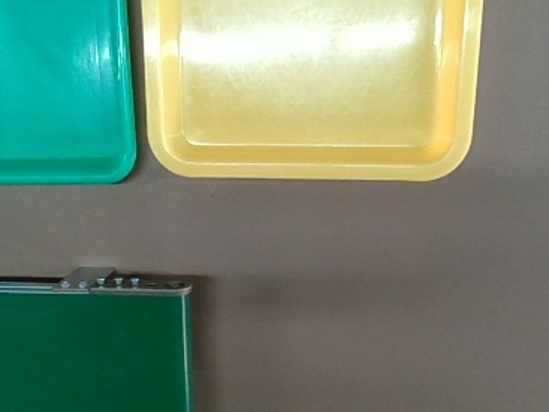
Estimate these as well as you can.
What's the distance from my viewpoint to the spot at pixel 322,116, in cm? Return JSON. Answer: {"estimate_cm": 50.0}
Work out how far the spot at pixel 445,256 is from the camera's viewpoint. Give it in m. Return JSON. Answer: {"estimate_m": 0.514}
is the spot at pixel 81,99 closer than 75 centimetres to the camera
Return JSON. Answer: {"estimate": true}
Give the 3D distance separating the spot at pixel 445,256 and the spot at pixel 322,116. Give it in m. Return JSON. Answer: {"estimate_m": 0.165}
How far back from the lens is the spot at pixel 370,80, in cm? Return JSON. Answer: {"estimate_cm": 49.3}
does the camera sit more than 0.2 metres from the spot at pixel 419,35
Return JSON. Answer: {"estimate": true}
